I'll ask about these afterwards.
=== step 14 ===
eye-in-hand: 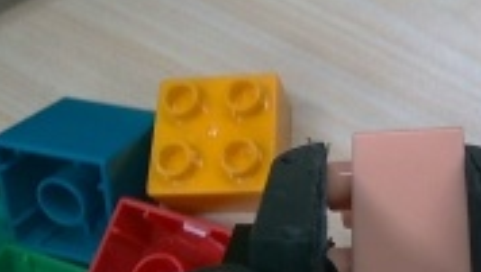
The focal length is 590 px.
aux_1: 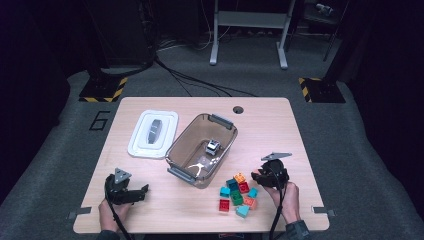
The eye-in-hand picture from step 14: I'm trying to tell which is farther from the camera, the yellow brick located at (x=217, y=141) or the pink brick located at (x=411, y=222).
The yellow brick

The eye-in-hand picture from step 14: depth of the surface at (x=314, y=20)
About 6.9 inches

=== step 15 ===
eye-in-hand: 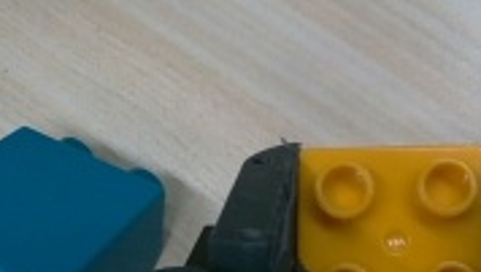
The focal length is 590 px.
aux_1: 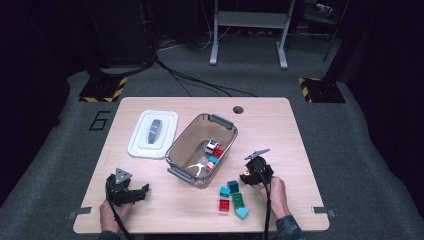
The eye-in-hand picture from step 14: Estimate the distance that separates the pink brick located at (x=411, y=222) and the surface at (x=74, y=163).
About 3.6 inches

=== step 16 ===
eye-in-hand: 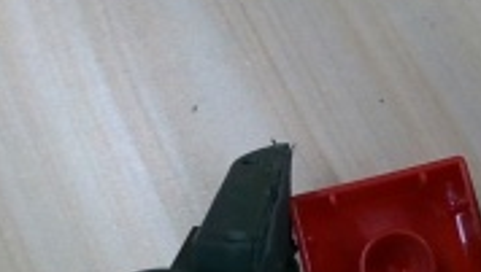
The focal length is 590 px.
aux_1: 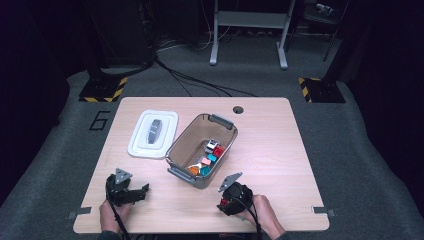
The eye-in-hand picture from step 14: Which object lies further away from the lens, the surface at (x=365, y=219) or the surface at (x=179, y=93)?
The surface at (x=179, y=93)

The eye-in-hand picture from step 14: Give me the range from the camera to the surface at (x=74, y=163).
About 6.1 inches

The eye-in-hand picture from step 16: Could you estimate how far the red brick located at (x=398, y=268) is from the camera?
About 3.9 inches

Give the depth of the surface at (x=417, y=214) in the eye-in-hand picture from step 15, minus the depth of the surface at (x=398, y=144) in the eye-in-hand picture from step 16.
-1.6 inches

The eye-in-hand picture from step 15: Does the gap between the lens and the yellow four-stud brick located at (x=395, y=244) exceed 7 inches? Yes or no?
No

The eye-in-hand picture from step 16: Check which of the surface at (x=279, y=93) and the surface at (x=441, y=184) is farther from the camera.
The surface at (x=279, y=93)

